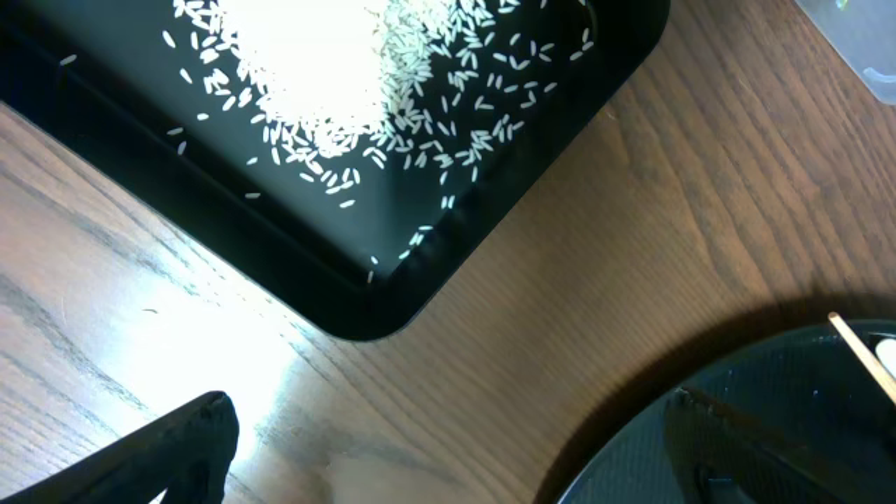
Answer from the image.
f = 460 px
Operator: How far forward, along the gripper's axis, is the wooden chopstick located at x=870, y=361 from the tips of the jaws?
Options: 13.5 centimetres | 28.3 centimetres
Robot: 13.5 centimetres
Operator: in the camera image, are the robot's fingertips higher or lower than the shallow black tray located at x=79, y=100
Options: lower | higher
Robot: lower
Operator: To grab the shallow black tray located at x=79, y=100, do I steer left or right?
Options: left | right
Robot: left
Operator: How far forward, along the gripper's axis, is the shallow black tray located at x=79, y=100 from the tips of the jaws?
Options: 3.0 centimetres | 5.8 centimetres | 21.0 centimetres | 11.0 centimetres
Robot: 11.0 centimetres
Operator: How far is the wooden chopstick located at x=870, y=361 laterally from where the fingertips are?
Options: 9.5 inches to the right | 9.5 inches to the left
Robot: 9.5 inches to the right
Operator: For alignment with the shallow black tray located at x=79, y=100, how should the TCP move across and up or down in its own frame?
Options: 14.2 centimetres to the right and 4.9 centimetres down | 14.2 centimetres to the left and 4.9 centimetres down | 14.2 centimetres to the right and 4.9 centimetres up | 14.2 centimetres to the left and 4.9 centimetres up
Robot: 14.2 centimetres to the left and 4.9 centimetres up
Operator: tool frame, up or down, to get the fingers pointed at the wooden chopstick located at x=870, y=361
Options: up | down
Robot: down
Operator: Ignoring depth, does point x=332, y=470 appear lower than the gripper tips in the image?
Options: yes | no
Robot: yes
